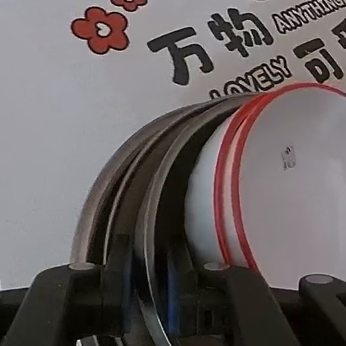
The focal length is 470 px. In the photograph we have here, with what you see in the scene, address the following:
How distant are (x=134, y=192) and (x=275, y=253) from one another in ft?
0.174

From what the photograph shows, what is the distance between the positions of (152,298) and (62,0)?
0.573 ft

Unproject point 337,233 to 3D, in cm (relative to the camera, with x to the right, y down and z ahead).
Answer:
(6.2, 2.3, 16.8)

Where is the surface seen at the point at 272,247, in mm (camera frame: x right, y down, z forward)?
(34, 26, 159)

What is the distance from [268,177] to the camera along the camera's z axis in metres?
0.167

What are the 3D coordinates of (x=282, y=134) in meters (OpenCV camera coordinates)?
(0.040, -0.014, 0.169)

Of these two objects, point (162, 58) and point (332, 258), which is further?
point (162, 58)

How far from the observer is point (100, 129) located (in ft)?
0.718

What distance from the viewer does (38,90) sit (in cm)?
21.4

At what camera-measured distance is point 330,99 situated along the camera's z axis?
16.4 centimetres

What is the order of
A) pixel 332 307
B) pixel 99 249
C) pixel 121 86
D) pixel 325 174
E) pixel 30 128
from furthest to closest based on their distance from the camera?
pixel 121 86
pixel 30 128
pixel 325 174
pixel 99 249
pixel 332 307

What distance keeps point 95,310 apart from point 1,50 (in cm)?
15.6

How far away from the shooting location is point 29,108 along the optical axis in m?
0.209

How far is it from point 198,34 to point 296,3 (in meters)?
0.094

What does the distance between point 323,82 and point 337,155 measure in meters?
0.130

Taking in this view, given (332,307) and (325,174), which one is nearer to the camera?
(332,307)

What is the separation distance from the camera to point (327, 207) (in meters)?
0.171

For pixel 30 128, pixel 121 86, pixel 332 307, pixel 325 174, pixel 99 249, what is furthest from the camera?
pixel 121 86

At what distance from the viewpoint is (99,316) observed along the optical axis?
0.342 feet

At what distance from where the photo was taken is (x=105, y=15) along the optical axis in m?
0.243

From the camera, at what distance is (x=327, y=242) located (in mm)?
167

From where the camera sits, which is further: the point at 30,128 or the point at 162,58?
the point at 162,58

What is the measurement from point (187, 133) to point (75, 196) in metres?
0.077
